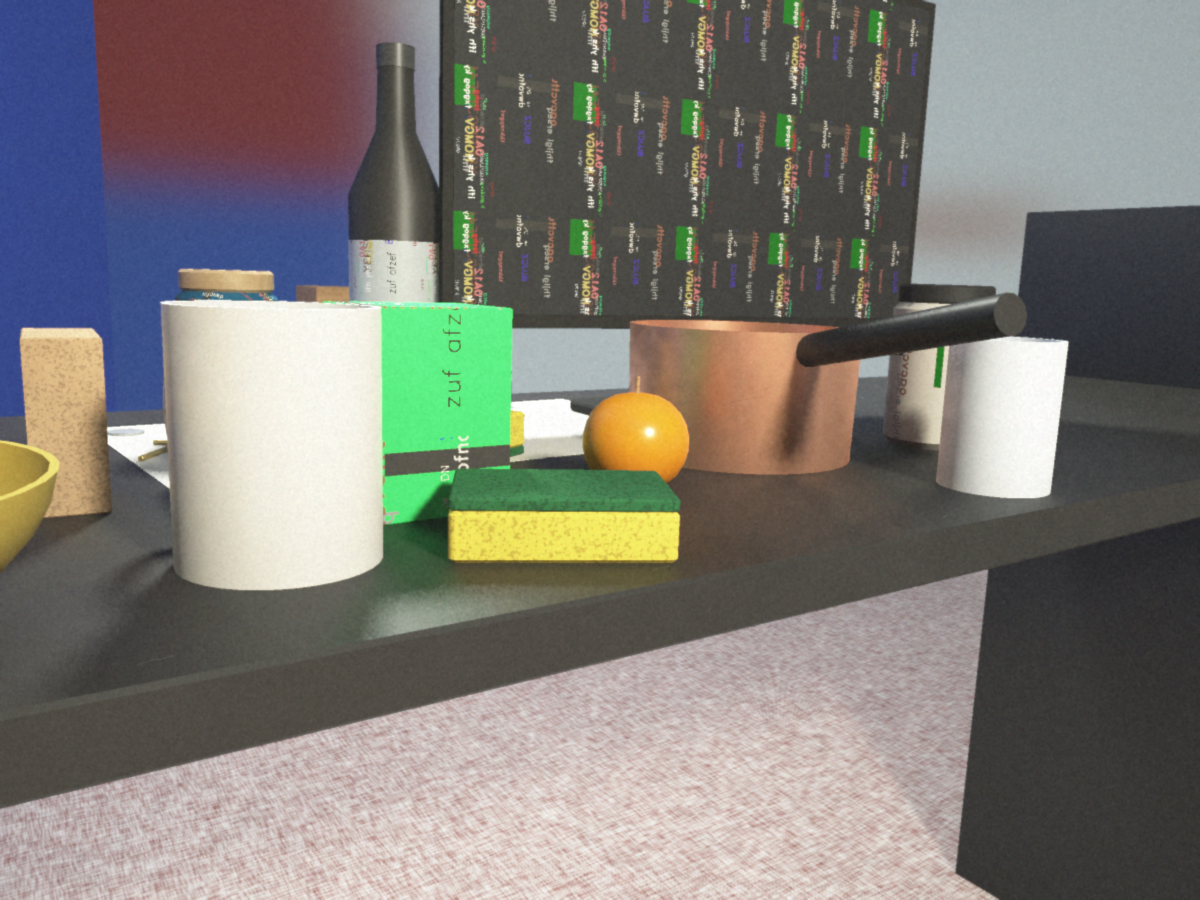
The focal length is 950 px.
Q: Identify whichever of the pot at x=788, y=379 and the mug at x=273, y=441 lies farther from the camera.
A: The pot, it's more distant.
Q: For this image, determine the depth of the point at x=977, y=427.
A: Close to 59.5 centimeters.
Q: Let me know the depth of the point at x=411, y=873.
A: It's 169.8 centimeters away.
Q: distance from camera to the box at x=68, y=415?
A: It's roughly 47.0 centimeters from the lens.
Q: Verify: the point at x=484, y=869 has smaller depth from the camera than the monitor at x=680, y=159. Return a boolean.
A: False
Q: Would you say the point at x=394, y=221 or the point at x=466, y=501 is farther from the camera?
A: I think the point at x=394, y=221.
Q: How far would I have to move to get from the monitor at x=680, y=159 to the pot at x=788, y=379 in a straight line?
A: Somewhere around 31.0 centimeters.
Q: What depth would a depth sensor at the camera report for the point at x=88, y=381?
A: Estimated at 47.2 centimeters.
